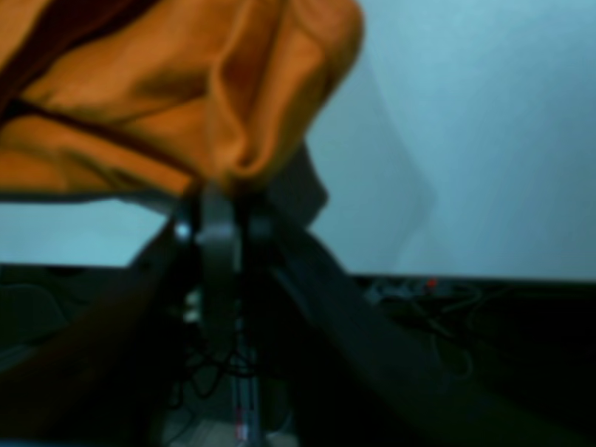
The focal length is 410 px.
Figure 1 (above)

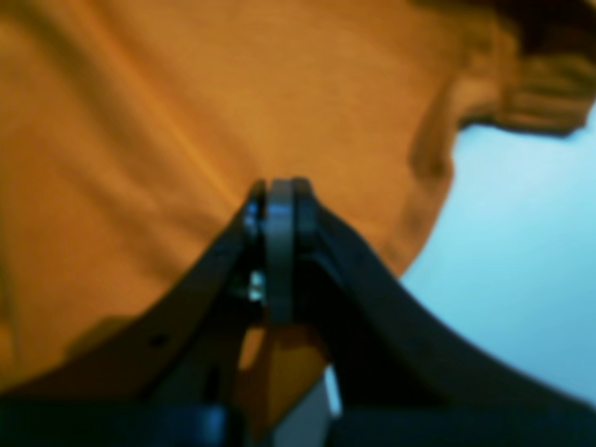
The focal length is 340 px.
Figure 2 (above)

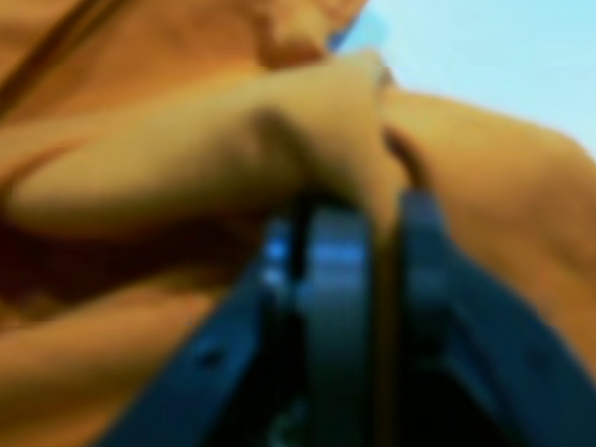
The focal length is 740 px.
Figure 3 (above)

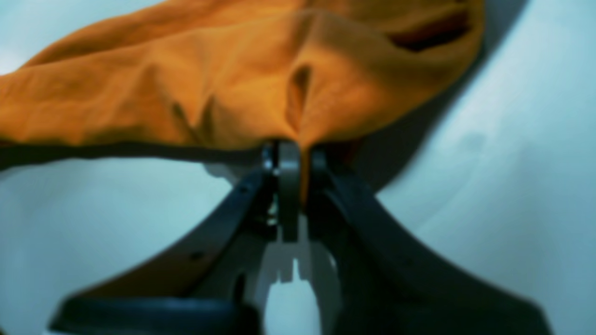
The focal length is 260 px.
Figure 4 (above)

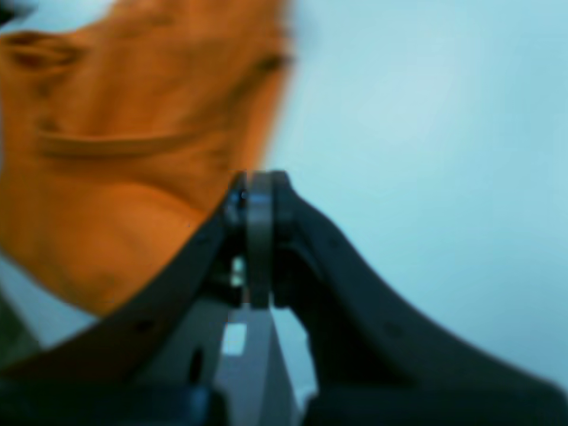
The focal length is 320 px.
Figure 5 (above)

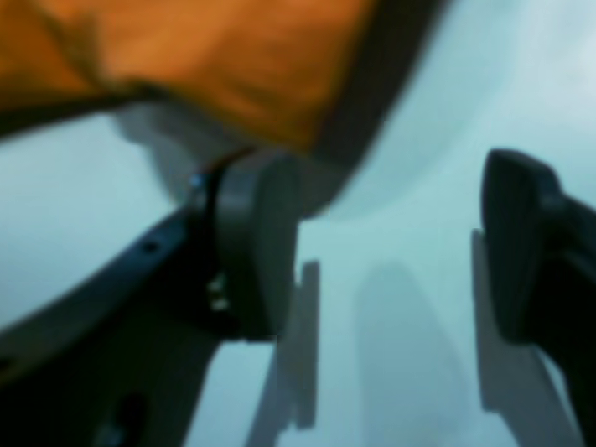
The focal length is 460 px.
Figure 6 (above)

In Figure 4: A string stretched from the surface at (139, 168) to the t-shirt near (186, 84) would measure 0.085 m.
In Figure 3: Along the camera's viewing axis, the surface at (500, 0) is 0.224 m out.
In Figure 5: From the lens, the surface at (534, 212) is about 0.138 m away.
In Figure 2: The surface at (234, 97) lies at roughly 0.120 m from the camera.
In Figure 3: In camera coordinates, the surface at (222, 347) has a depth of 0.084 m.
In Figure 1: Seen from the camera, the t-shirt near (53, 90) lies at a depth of 0.131 m.
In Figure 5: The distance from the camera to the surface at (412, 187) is 0.155 m.
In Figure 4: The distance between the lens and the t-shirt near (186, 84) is 0.146 m.
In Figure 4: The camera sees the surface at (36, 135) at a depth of 0.179 m.
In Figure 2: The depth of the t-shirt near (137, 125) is 0.118 m.
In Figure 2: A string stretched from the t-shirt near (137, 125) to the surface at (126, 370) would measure 0.094 m.
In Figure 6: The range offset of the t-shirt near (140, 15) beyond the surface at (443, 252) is 0.023 m.
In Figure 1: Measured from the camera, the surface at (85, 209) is 0.147 m away.
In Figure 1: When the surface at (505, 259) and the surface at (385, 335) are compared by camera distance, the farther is the surface at (505, 259).
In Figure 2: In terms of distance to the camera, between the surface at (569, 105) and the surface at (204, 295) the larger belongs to the surface at (569, 105).
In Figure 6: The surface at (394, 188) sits 0.149 m from the camera.
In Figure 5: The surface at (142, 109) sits 0.224 m from the camera.
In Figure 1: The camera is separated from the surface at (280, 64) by 0.116 m.
